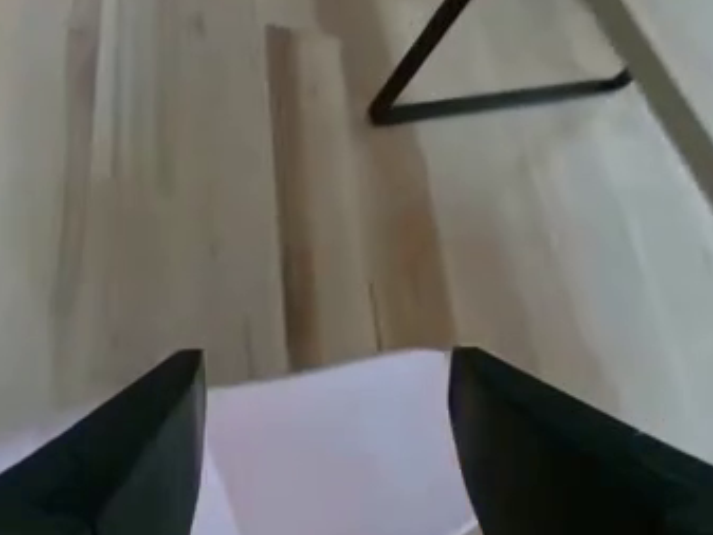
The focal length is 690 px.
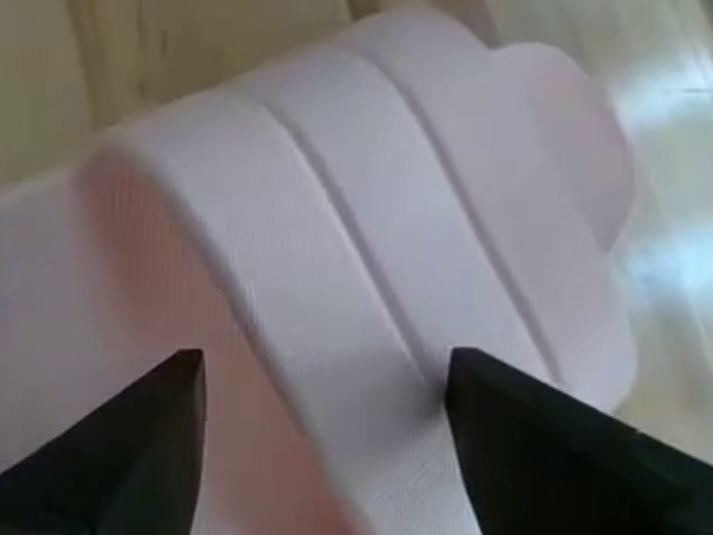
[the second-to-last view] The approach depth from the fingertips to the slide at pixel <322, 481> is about 11.4 centimeters.
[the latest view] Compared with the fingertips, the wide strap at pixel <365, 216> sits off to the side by 0.3 centimeters to the right.
